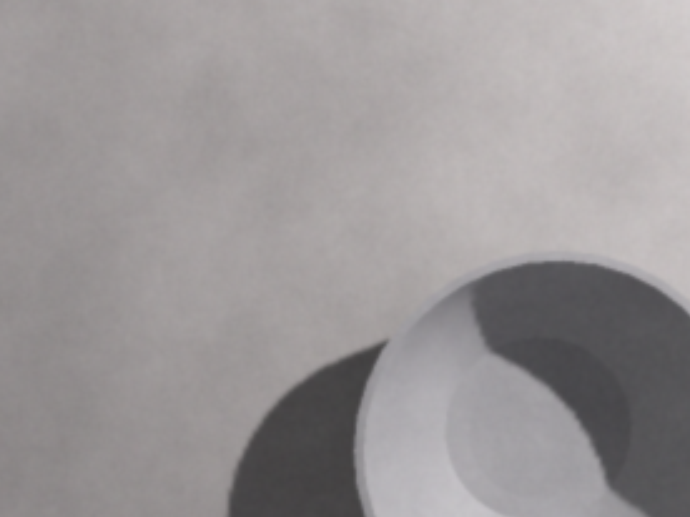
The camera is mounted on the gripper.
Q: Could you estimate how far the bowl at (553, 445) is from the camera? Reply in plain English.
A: From where the picture was taken, the bowl at (553, 445) is about 29.0cm away.
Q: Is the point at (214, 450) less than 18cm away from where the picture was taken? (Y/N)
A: N
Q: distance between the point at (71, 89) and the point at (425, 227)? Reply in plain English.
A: The direct distance between the point at (71, 89) and the point at (425, 227) works out to 13.3cm.
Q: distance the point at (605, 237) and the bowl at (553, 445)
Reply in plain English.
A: Taking depth into account, the point at (605, 237) and the bowl at (553, 445) are 7.9cm apart.
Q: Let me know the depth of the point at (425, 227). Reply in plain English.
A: The camera's distance to the point at (425, 227) comes out to 30.0cm.
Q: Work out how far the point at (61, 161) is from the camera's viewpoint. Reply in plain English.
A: The point at (61, 161) lies at roughly 31.2cm from the camera.
